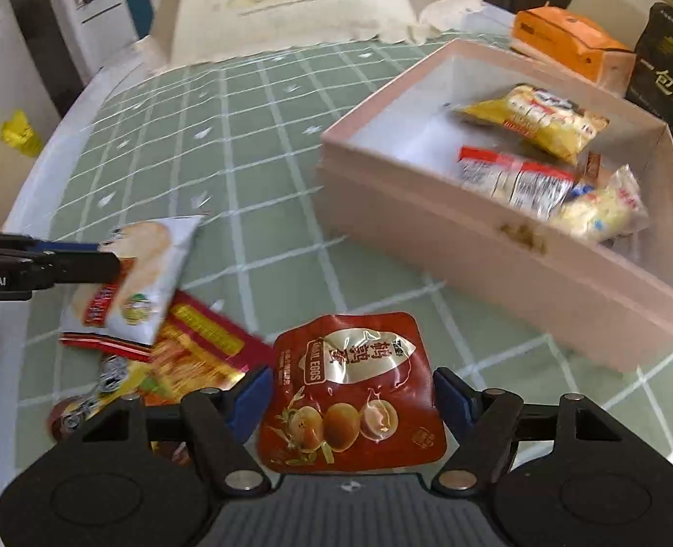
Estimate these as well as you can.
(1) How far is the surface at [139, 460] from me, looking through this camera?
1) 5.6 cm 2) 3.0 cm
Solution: 1
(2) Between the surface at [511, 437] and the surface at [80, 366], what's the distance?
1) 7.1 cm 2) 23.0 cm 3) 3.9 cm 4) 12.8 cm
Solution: 2
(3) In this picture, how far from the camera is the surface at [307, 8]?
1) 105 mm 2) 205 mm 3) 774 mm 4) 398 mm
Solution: 4
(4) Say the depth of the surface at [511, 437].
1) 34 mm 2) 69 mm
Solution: 2
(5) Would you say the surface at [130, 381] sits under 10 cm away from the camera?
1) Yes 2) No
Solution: 2
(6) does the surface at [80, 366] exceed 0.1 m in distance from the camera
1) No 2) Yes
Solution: 2
